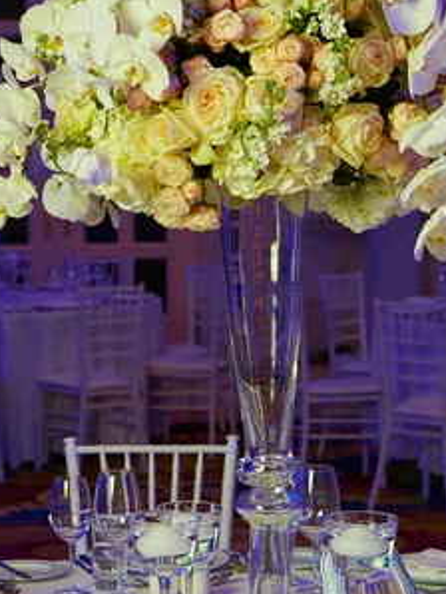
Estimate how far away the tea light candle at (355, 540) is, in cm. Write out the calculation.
Endpoints: (329, 544), (389, 544)
True size ≈ 7.4 cm
Size in the image = 389 − 329 = 60 px
Focal length ≈ 1670 px
Depth = focal length × true size ÷ size in the image = 1670 × 7.4 ÷ 60 = 206.0 cm
